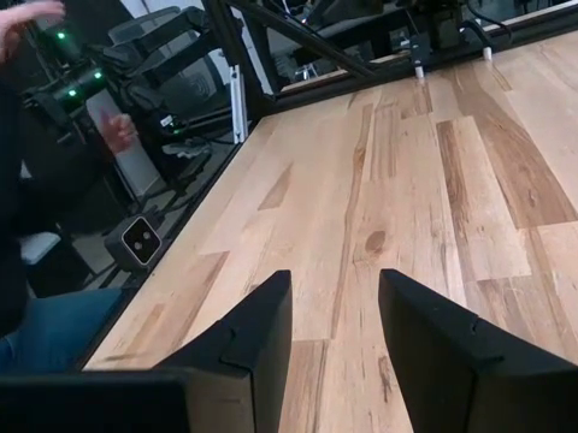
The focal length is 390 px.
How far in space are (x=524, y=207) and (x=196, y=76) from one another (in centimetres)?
274.6

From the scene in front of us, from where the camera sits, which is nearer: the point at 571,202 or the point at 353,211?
the point at 571,202

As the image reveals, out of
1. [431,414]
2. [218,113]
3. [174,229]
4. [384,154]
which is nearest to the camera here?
[431,414]

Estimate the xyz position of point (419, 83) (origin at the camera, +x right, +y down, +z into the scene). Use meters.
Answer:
(0.215, -0.218, 0.635)

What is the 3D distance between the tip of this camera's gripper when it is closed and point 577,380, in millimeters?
71

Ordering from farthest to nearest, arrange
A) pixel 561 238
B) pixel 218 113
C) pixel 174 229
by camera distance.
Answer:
pixel 218 113 → pixel 174 229 → pixel 561 238

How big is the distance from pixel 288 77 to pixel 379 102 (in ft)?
1.071

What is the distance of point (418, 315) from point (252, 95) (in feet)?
2.485

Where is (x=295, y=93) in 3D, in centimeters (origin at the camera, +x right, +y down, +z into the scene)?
(1.5, -25.1, 79.9)

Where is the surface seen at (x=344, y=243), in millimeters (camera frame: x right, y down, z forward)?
(52, 25, 359)

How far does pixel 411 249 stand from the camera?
321 millimetres

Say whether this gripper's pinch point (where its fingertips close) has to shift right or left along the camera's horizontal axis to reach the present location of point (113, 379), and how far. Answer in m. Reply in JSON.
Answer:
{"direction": "left", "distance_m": 0.030}

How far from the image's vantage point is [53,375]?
0.035 m

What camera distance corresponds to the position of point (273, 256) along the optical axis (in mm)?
384

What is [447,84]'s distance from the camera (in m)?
0.587

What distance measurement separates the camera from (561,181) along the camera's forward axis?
322 mm

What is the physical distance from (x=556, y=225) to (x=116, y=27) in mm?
2874

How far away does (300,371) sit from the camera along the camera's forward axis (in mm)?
265

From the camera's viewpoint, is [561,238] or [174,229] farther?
[174,229]

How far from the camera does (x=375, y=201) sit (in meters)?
0.399

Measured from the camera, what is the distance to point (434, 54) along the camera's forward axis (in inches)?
25.83

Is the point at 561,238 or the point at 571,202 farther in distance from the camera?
the point at 571,202

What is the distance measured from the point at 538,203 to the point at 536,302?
0.106 metres

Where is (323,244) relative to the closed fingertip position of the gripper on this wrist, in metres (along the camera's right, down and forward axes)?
(0.018, 0.008, 0.262)

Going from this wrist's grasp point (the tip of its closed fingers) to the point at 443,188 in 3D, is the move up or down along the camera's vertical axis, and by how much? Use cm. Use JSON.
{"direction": "up", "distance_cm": 4.6}

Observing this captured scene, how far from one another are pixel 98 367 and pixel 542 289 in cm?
35.5

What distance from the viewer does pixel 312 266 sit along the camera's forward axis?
13.77 inches
